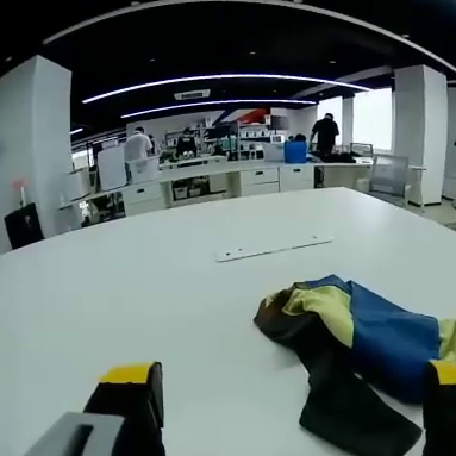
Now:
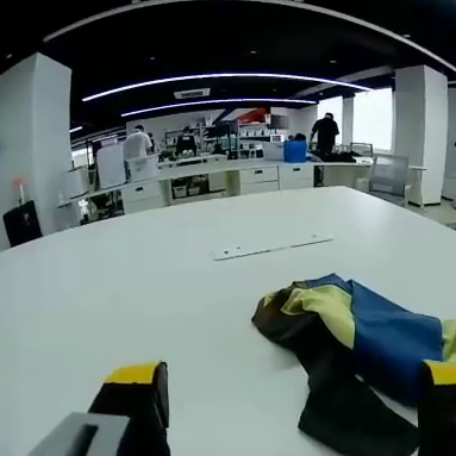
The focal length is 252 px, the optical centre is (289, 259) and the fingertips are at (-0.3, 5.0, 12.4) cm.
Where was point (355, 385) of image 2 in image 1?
[354, 382]
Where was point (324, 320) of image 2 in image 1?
[324, 320]
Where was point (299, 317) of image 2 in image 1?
[299, 317]
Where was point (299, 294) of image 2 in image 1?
[299, 295]
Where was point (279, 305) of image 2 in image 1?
[280, 305]
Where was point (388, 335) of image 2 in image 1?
[387, 334]
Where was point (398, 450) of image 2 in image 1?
[396, 445]
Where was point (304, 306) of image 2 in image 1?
[304, 306]
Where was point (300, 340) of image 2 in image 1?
[300, 340]
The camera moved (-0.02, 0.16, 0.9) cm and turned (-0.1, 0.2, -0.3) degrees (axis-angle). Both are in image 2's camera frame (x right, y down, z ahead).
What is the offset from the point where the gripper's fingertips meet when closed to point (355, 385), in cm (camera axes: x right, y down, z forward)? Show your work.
Match in image 1: (354, 382)
Lens distortion: too large to triangulate
Depth by eye: about 24.6 cm
Right of the camera: about 7.2 cm
Down from the camera: about 13.8 cm
Offset = (right, down, depth) - fingertips = (7.2, 13.8, 24.6) - (-0.3, 5.0, 12.4) = (7.5, 8.8, 12.2) cm
Is that point where the fingertips would close? no
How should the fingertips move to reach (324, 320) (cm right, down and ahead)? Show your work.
Match in image 1: (324, 320)
Lens distortion: small
With the camera's turn undone = (324, 320) rotated by (0.1, -0.2, 0.3) degrees = (323, 320)
Shift in x = 323 - 324 = -1 px, too small to triangulate
Depth by eye: about 29.1 cm
Right of the camera: about 4.1 cm
Down from the camera: about 7.3 cm
Offset = (right, down, depth) - fingertips = (4.1, 7.3, 29.1) - (-0.3, 5.0, 12.4) = (4.4, 2.3, 16.7) cm
Is that point where the fingertips would close? no
